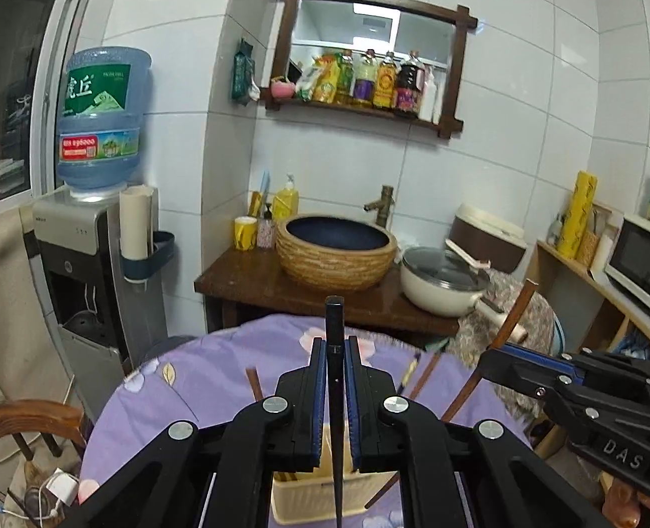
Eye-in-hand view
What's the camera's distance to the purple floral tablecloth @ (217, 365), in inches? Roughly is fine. 21
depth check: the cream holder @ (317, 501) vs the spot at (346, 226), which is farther spot at (346, 226)
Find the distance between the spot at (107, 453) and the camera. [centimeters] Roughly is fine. 32
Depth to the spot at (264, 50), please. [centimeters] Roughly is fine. 96
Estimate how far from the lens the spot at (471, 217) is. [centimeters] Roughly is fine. 98
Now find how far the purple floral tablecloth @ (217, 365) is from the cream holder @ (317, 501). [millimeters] 345
